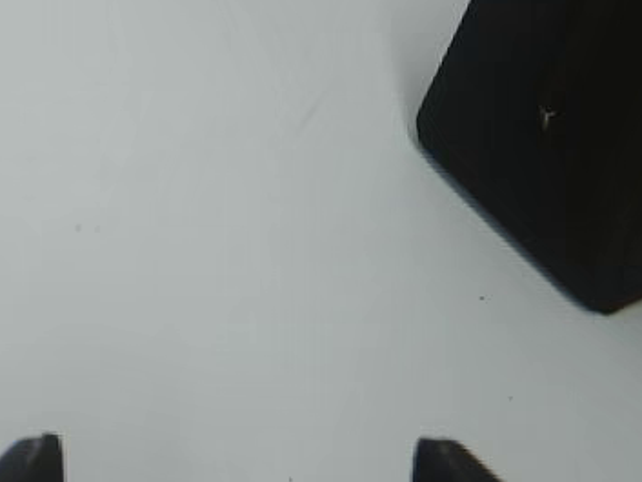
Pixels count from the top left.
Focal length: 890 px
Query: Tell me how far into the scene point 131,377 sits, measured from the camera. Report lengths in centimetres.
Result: 40.1 centimetres
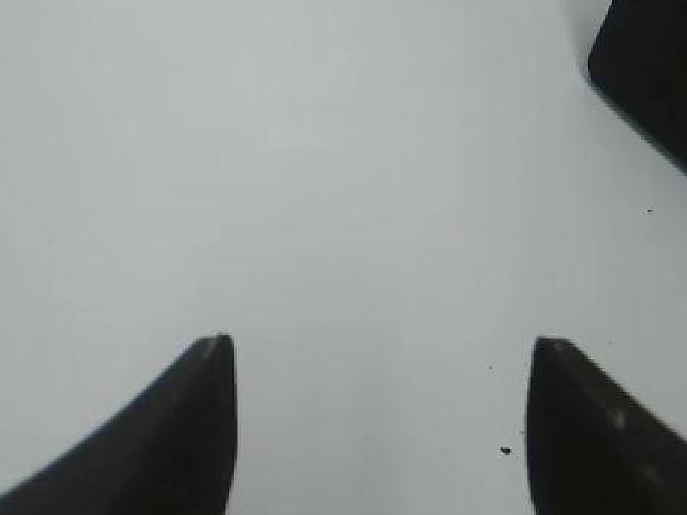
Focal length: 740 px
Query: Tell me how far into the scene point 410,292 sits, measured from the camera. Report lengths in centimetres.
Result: 40.7 centimetres
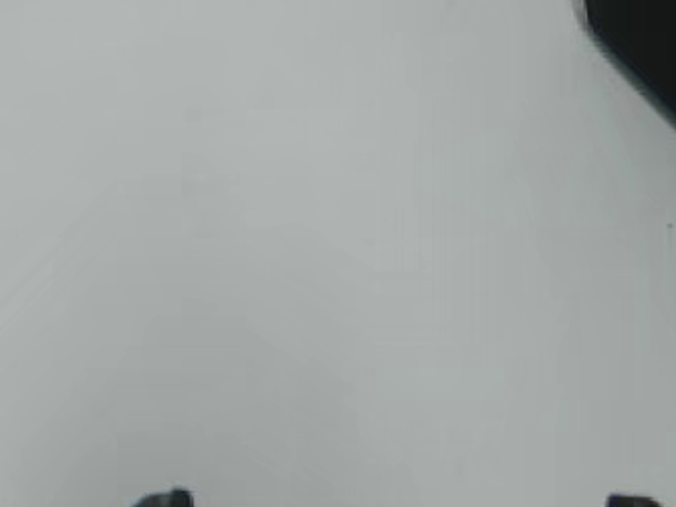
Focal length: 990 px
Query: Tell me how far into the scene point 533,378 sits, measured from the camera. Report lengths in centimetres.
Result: 37.7 centimetres
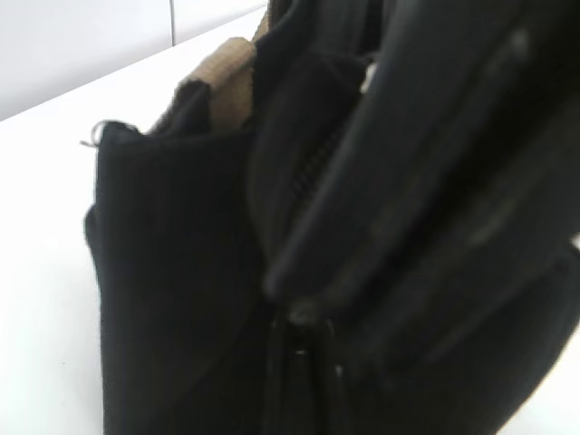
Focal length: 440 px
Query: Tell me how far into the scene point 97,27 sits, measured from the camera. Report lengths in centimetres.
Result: 44.0 centimetres
